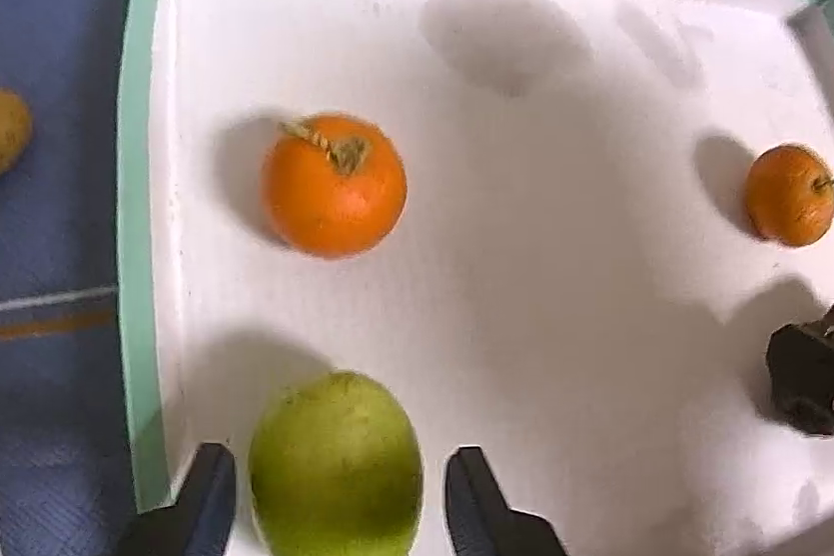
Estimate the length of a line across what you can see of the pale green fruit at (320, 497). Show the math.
Actual size: about 3.4 cm
Endpoints: (253, 513), (423, 475)
Size in pixels = sqrt((423 - 253)^2 + (513 - 475)^2) = 174 px
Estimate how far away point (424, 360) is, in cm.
15.7
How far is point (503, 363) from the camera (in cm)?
15.8
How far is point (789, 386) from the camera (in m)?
0.148
